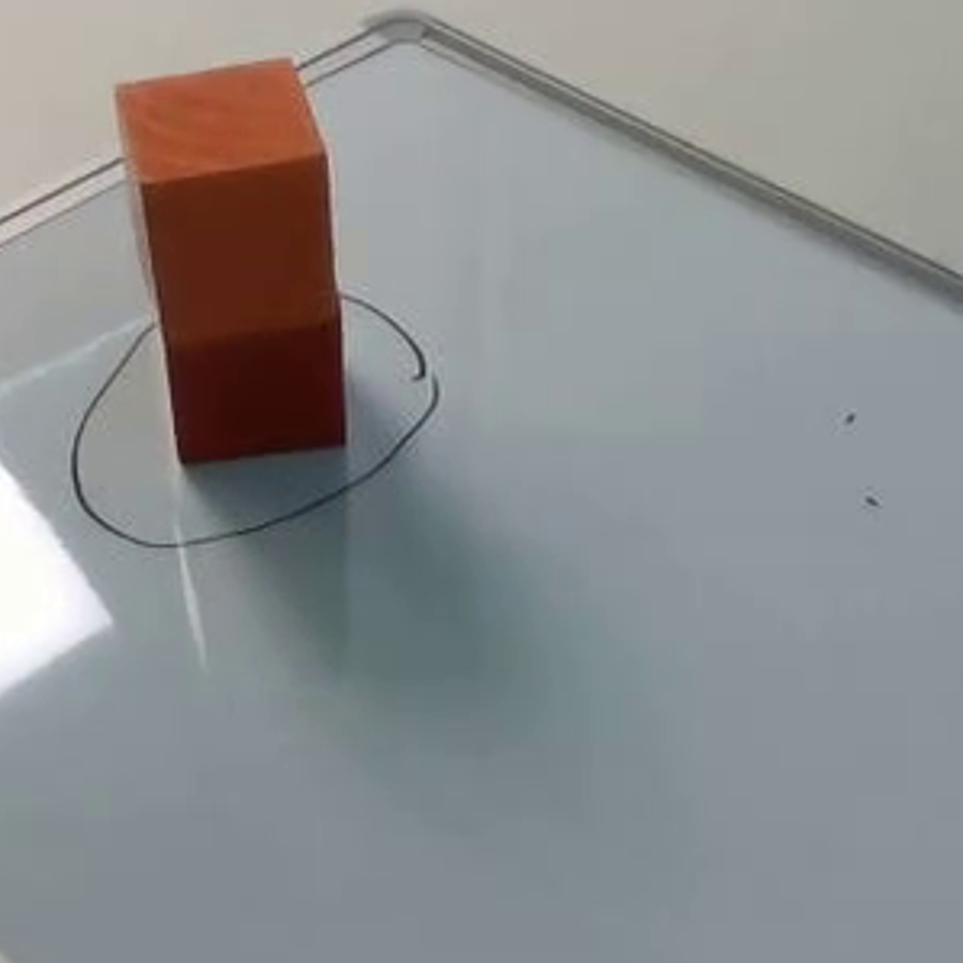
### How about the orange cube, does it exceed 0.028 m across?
Yes.

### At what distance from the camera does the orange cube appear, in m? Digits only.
0.509

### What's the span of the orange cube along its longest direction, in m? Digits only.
0.106

